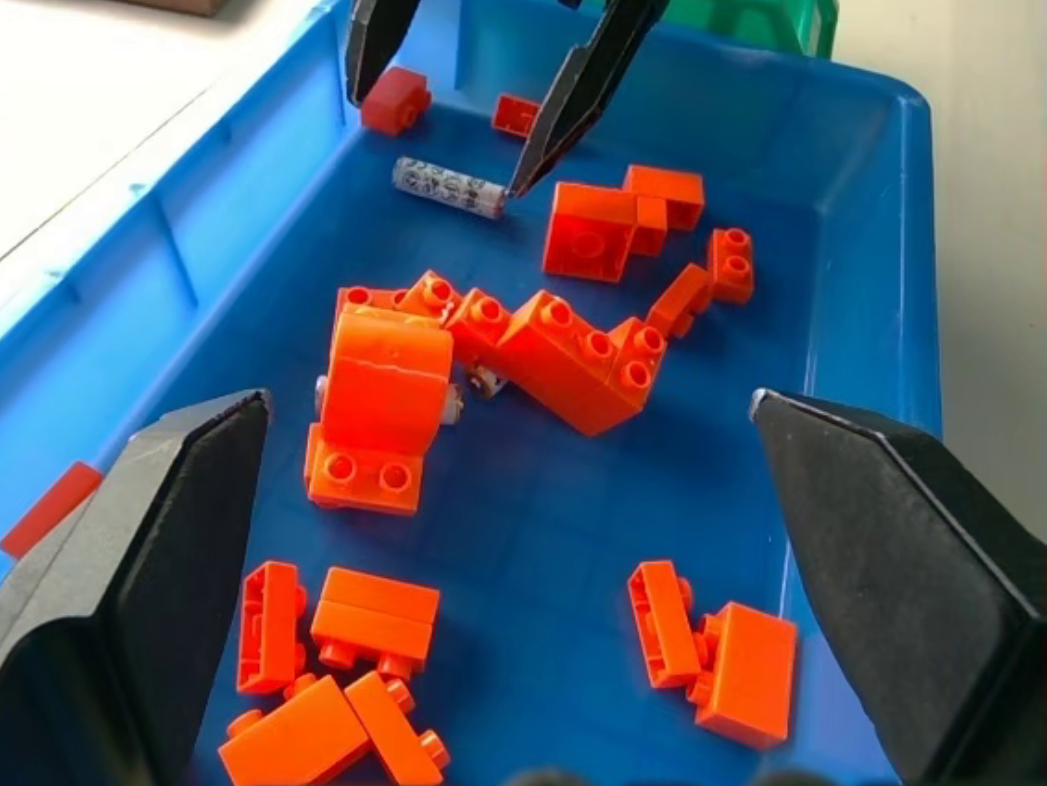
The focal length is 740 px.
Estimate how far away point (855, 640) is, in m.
0.08
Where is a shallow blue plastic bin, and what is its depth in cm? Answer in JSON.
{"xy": [201, 297], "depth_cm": 23.3}
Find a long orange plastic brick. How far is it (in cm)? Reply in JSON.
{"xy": [740, 696], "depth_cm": 17.2}
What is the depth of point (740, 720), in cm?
16.9
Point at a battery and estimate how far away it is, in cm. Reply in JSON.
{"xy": [427, 180], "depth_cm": 27.8}
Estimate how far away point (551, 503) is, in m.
0.21
